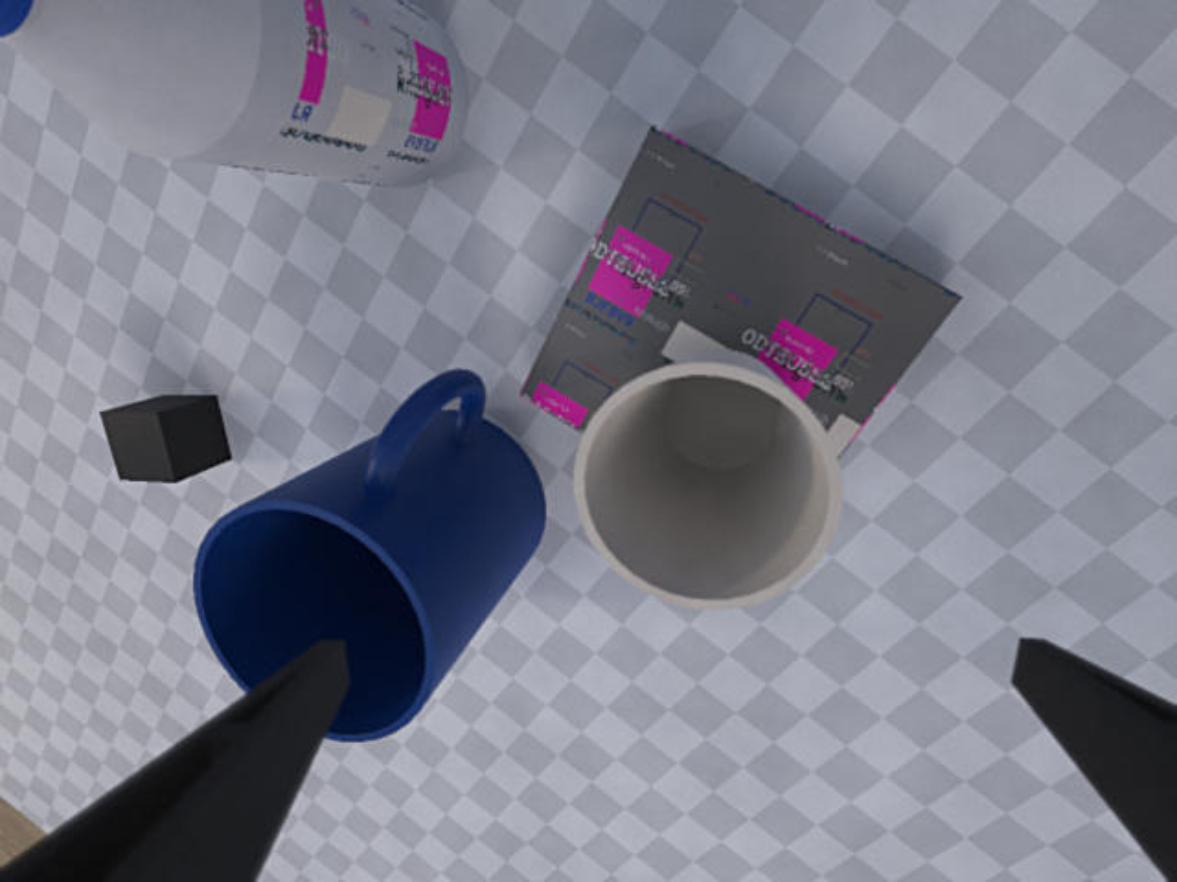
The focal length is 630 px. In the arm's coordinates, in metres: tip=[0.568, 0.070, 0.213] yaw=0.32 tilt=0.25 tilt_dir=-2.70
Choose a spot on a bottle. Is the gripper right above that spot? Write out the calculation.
Bottle: at (258, 81)
Spot straight below the gripper: (732, 394)
Offset right in the image ≈ -0.111 m
Offset up in the image ≈ 0.091 m
Image right, in the arm's axes = (cos(yaw), sin(yaw)) = (cos(0.32), sin(0.32)) = (0.949, 0.315)
Image up, in the arm's axes = (-sin(yaw), cos(yaw)) = (-0.315, 0.949)
Move = offset right · image right + offset up · image up = -0.111 · (0.949, 0.315) + 0.091 · (-0.315, 0.949) = (-0.134, 0.051) m
Goal = tip + move = (0.568, 0.070) + (-0.134, 0.051) = (0.434, 0.121) m
Length of the move = √((-0.134)² + 0.051²) = 0.143 m
Lined up (within 0.02 m)? 0.143 ≥ 0.02, so no
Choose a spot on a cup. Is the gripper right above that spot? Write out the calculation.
Cup: at (708, 484)
Spot straight below the gripper: (732, 394)
Offset right in the image ≈ -0.006 m
Offset up in the image ≈ -0.031 m
Image right, in the arm's axes = (cos(yaw), sin(yaw)) = (cos(0.32), sin(0.32)) = (0.949, 0.315)
Image up, in the arm's axes = (-sin(yaw), cos(yaw)) = (-0.315, 0.949)
Move = offset right · image right + offset up · image up = -0.006 · (0.949, 0.315) + (-0.031) · (-0.315, 0.949) = (0.004, -0.031) m
Goal = tip + move = (0.568, 0.070) + (0.004, -0.031) = (0.572, 0.039) m
Length of the move = √(0.004² + (-0.031)²) = 0.031 m
Lined up (within 0.02 m)? 0.031 ≥ 0.02, so no
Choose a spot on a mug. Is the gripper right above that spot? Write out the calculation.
Mug: at (344, 590)
Spot straight below the gripper: (732, 394)
Offset right in the image ≈ -0.157 m
Offset up in the image ≈ -0.090 m
Image right, in the arm's axes = (cos(yaw), sin(yaw)) = (cos(0.32), sin(0.32)) = (0.949, 0.315)
Image up, in the arm's axes = (-sin(yaw), cos(yaw)) = (-0.315, 0.949)
Move = offset right · image right + offset up · image up = -0.157 · (0.949, 0.315) + (-0.090) · (-0.315, 0.949) = (-0.121, -0.135) m
Goal = tip + move = (0.568, 0.070) + (-0.121, -0.135) = (0.447, -0.065) m
Length of the move = √((-0.121)² + (-0.135)²) = 0.181 m
Lined up (within 0.02 m)? 0.181 ≥ 0.02, so no
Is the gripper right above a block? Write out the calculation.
Block: at (166, 438)
Spot straight below the gripper: (732, 394)
Offset right in the image ≈ -0.253 m
Offset up in the image ≈ -0.032 m
Image right, in the arm's axes = (cos(yaw), sin(yaw)) = (cos(0.32), sin(0.32)) = (0.949, 0.315)
Image up, in the arm's axes = (-sin(yaw), cos(yaw)) = (-0.315, 0.949)
Move = offset right · image right + offset up · image up = -0.253 · (0.949, 0.315) + (-0.032) · (-0.315, 0.949) = (-0.230, -0.110) m
Goal = tip + move = (0.568, 0.070) + (-0.230, -0.110) = (0.338, -0.040) m
Length of the move = √((-0.230)² + (-0.110)²) = 0.255 m
Lined up (within 0.02 m)? 0.255 ≥ 0.02, so no
